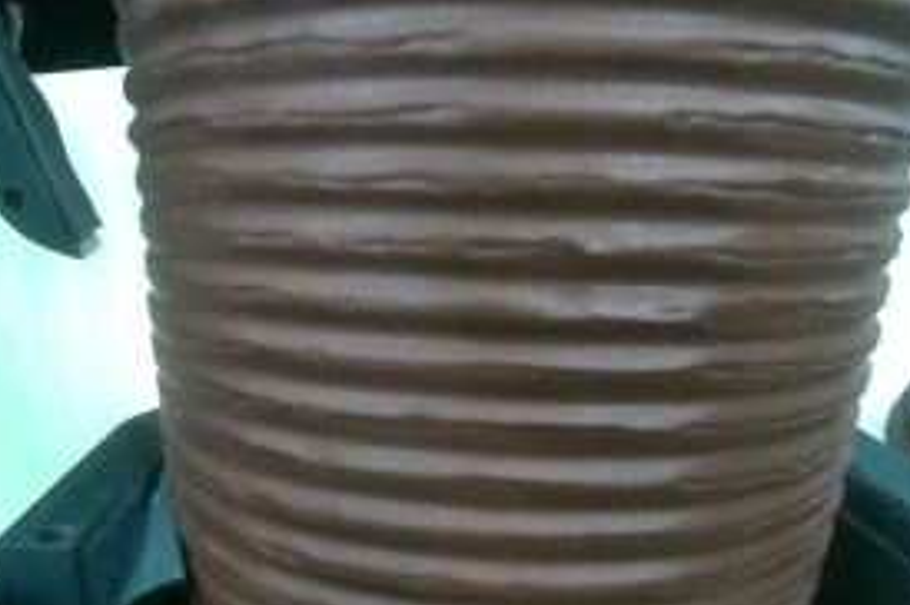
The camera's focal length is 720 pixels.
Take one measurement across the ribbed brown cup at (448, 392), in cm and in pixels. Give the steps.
Actual span ≈ 6.0 cm
Opposite edges: (164, 392), (861, 392)
Span in pixels = 861 - 164 = 697 px
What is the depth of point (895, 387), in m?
0.282
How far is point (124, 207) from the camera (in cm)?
33.5
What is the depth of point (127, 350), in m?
0.270
